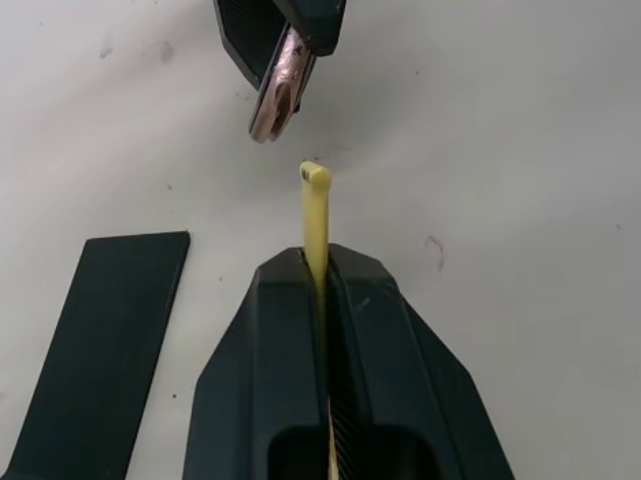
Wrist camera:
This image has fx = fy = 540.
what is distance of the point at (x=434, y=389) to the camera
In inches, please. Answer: 2.6 in
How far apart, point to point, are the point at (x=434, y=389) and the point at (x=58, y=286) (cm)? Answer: 22.0 cm
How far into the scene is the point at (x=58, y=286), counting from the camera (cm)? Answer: 24.0 cm
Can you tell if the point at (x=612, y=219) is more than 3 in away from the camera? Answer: yep
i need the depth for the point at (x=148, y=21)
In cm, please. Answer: 31.4 cm
